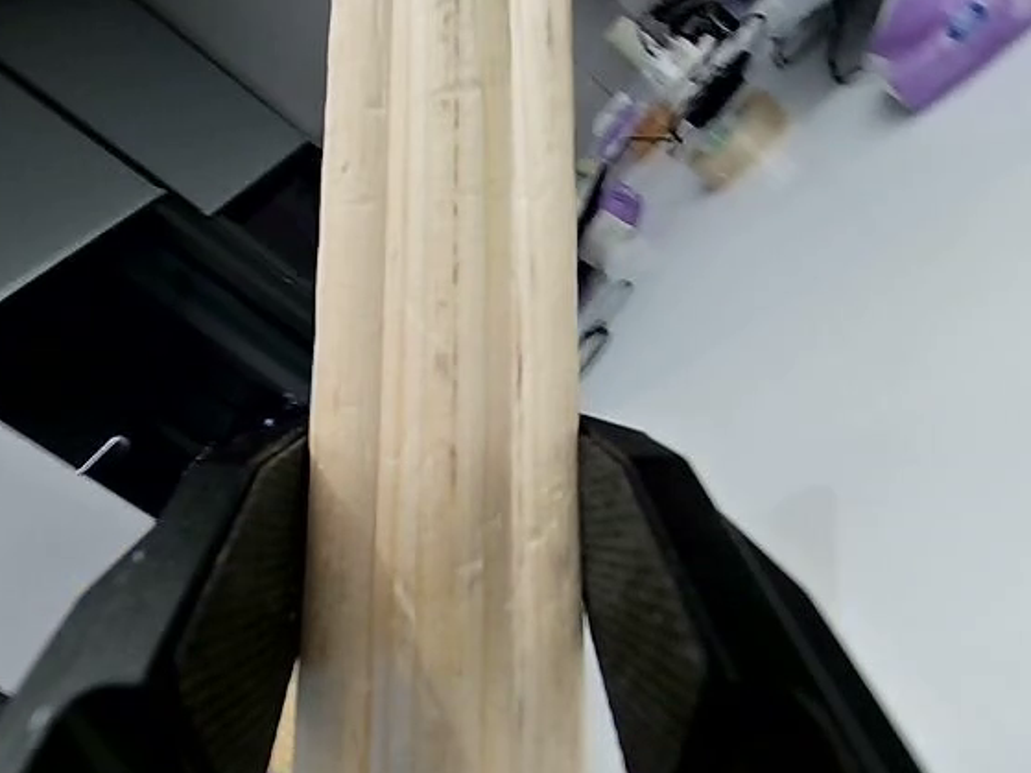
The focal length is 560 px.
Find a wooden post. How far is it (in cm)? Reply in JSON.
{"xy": [439, 698], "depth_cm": 7.6}
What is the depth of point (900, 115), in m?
0.476
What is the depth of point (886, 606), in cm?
24.4
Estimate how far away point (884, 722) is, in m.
0.049
